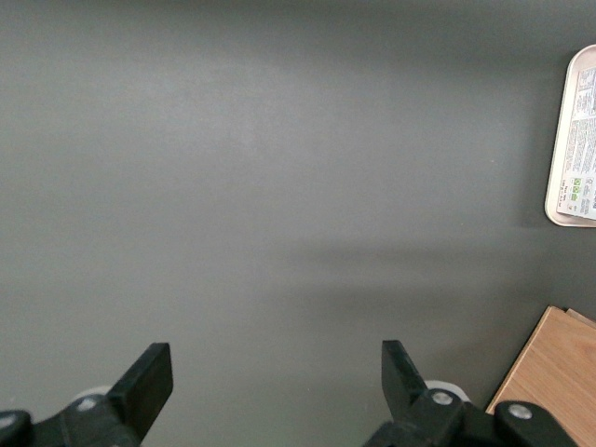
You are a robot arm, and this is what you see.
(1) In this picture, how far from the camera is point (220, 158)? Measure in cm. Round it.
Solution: 55 cm.
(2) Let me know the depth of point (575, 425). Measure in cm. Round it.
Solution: 48 cm.
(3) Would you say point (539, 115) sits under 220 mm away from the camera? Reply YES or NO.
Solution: NO.
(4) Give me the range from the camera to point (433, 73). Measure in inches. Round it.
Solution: 21 in.
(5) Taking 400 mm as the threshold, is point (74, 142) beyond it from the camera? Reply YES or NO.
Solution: YES.
